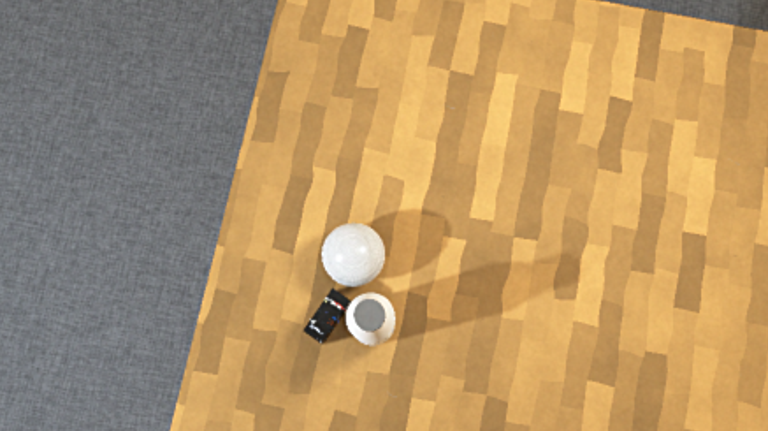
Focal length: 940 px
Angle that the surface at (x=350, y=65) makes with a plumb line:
90°
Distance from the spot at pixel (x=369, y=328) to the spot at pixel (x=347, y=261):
4 in
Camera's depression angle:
81°
